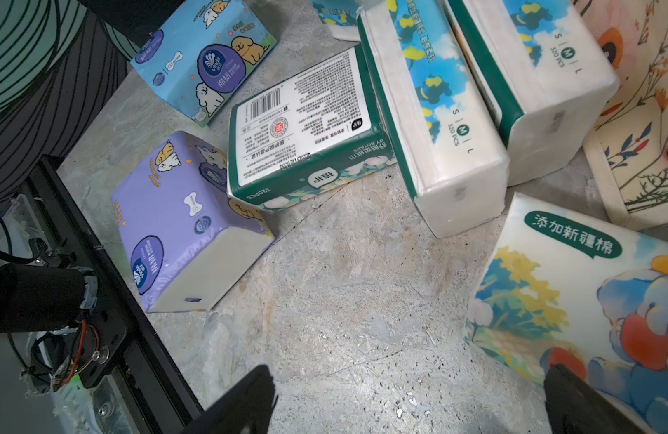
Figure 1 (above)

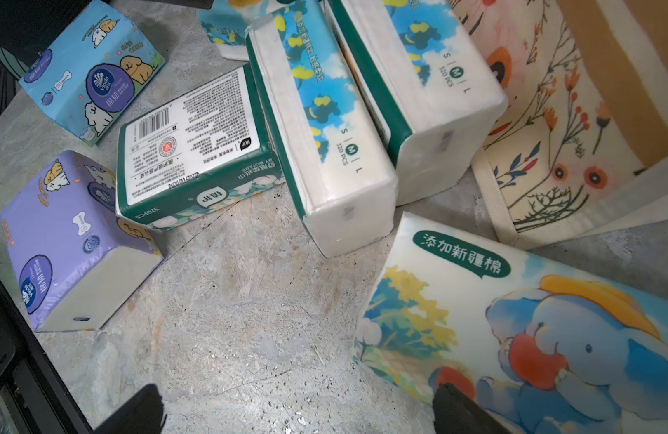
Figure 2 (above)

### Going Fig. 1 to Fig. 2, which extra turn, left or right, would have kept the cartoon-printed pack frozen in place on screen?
left

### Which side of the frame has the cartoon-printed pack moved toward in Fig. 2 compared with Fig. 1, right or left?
left

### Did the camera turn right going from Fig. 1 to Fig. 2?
yes

